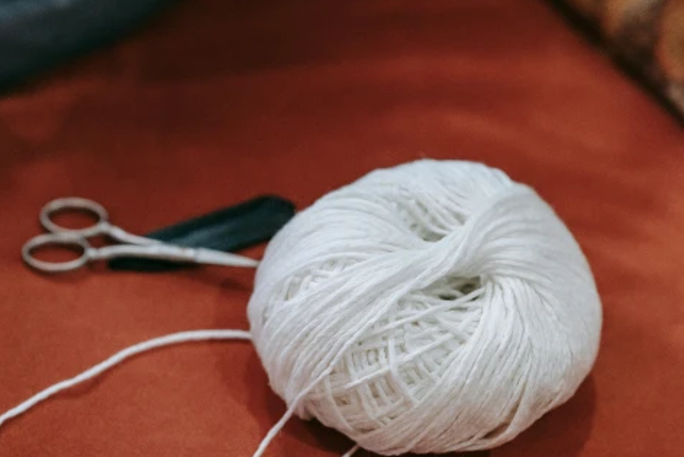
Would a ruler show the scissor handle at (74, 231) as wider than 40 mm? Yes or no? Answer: no
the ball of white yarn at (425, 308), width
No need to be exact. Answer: 108 mm
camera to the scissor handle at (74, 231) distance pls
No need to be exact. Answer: 598 mm
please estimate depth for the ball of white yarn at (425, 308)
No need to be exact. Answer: 516 mm
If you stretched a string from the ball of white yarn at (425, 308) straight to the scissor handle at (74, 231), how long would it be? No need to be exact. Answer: 147 mm
